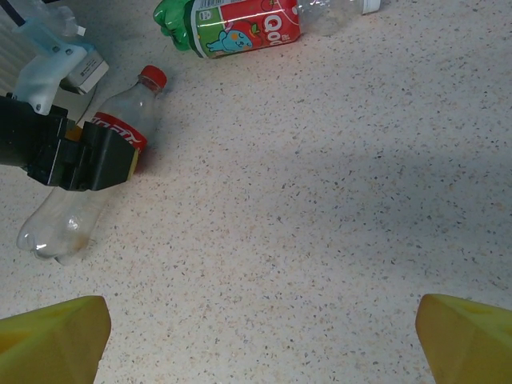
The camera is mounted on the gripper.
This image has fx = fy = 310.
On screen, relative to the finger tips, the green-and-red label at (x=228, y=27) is higher.
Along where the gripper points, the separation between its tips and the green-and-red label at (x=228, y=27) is 31 cm.
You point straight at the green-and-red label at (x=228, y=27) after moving 3 cm to the left and 9 cm up.
